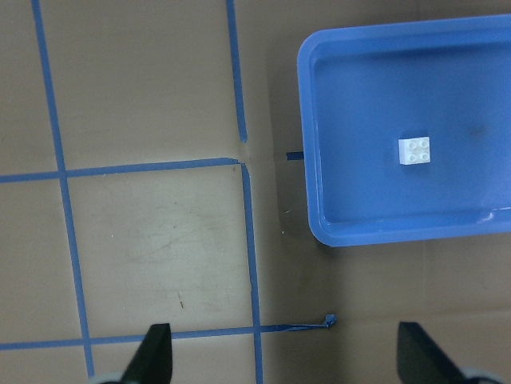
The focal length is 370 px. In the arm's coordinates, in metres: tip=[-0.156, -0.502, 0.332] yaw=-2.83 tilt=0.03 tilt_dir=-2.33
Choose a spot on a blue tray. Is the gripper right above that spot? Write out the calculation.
Blue tray: at (380, 84)
Where the gripper would land: (262, 211)
Offset right in the image ≈ 0.156 m
Offset up in the image ≈ 0.163 m
Image right, in the arm's axes = (cos(yaw), sin(yaw)) = (cos(-2.83), sin(-2.83)) = (-0.952, -0.307)
Image up, in the arm's axes = (-sin(yaw), cos(yaw)) = (0.307, -0.952)
Move = offset right × image right + offset up × image up = 0.156 × (-0.952, -0.307) + 0.163 × (0.307, -0.952) = (-0.098, -0.203) m
New position = tip + move = (-0.156, -0.502) + (-0.098, -0.203) = (-0.254, -0.705) m
Length of the move = √((-0.098)² + (-0.203)²) = 0.225 m
Lined up (within 0.02 m)? 0.225 ≥ 0.02, so no
